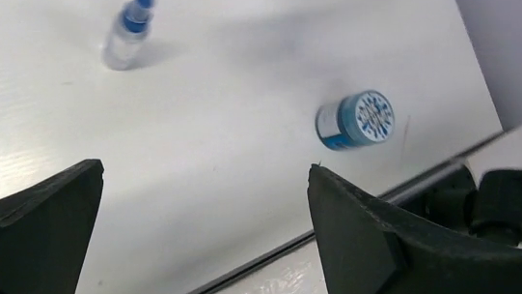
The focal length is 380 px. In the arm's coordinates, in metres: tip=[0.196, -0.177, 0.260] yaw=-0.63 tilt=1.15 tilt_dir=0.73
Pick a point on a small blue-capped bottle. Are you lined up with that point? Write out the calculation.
Small blue-capped bottle: at (128, 32)
Going straight down, the gripper lands at: (106, 195)
Gap right in the image ≈ -0.004 m
Gap up in the image ≈ 0.129 m
Image right, in the arm's axes = (cos(yaw), sin(yaw)) = (cos(-0.63), sin(-0.63)) = (0.808, -0.589)
Image up, in the arm's axes = (-sin(yaw), cos(yaw)) = (0.589, 0.808)
Move = gap right · image right + gap up · image up = -0.004 · (0.808, -0.589) + 0.129 · (0.589, 0.808) = (0.073, 0.107) m
Target = tip + move = (0.196, -0.177) + (0.073, 0.107) = (0.269, -0.070) m
Length of the move = √(0.073² + 0.107²) = 0.130 m
Lined up (within 0.02 m)? 0.130 ≥ 0.02, so no
